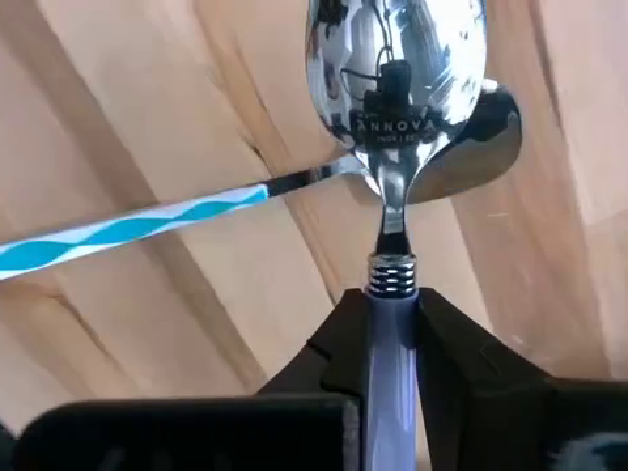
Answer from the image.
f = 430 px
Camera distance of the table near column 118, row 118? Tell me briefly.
About 5.2 in from the camera.
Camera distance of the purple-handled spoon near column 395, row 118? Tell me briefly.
About 3.6 in from the camera.
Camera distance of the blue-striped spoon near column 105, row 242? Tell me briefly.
About 5.7 in from the camera.
